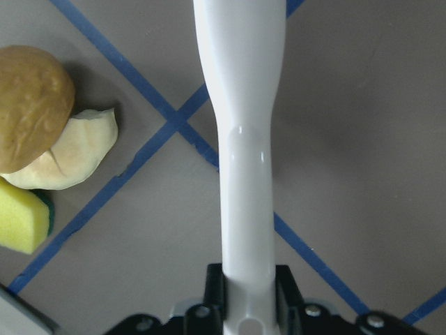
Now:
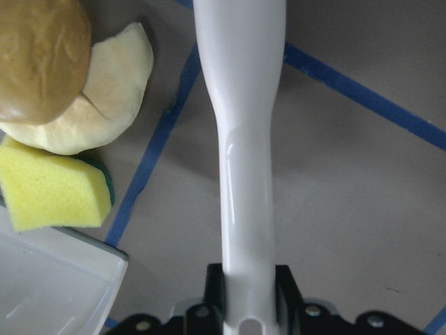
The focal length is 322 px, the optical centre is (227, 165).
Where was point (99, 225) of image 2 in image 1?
[30, 252]
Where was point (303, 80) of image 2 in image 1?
hidden
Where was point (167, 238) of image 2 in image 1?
[86, 275]
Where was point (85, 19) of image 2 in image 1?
[69, 99]
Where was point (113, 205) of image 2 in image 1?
[48, 236]
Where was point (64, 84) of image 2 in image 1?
[35, 149]
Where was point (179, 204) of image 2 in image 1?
[104, 251]
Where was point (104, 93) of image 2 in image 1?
[67, 155]
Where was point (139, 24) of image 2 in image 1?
[112, 113]
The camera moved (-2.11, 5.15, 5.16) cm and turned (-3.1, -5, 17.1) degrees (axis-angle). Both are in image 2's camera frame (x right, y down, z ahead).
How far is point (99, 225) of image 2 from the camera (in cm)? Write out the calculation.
Match in image 1: (30, 252)
Lens distortion: small
Corrected for the turn = (30, 252) rotated by (3.1, 5, -17.1) degrees = (98, 277)
Shift in y = 277 - 225 = 52 px
Pixels from centre = 277 - 165 = 112 px
Depth = (focal length × move down - pixels from centre × move ahead) / shift = (322 × 5.15 - 112 × 5.16) / 52 = (1658.3 - 577.92) / 52 = 1080.38 / 52 = 20.8 cm
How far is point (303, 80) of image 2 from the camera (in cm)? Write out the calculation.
Match in image 1: hidden, so can't triangulate
Depth ≈ 19.0 cm
